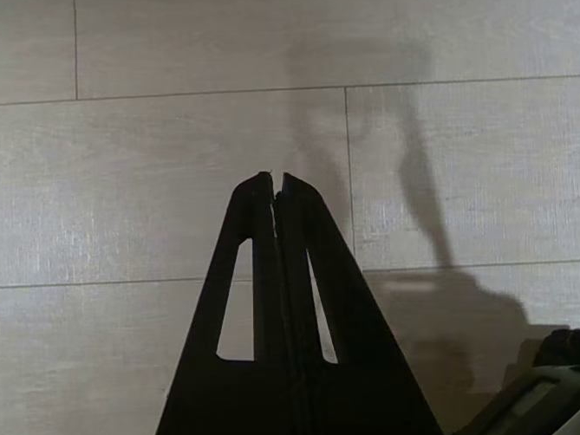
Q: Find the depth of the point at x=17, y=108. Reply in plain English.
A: Its depth is about 57.7 cm.
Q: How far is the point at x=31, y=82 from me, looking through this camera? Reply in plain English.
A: Roughly 57.9 cm.
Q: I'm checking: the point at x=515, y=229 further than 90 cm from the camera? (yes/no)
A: no
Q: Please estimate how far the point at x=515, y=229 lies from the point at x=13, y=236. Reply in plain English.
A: It's about 52.9 cm.
